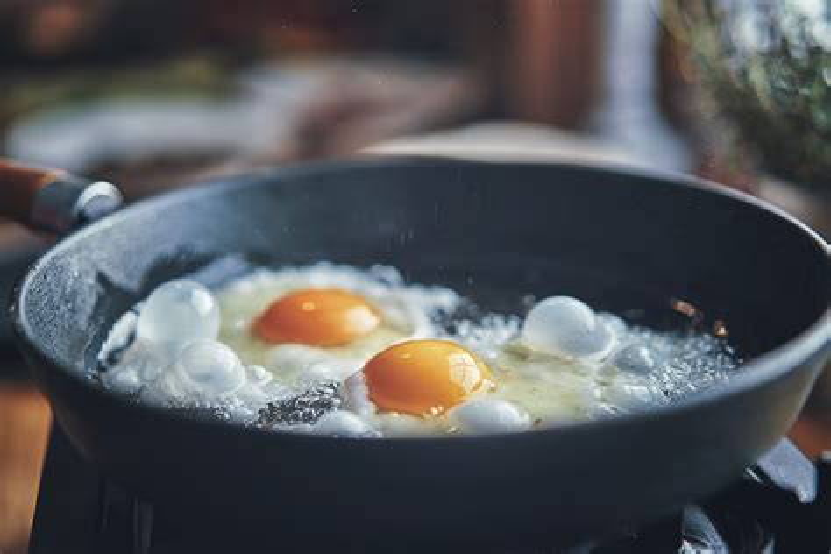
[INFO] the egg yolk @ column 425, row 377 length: 38mm
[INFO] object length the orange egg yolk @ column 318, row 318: 43mm
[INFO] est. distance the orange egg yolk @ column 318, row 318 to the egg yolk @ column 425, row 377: 76mm
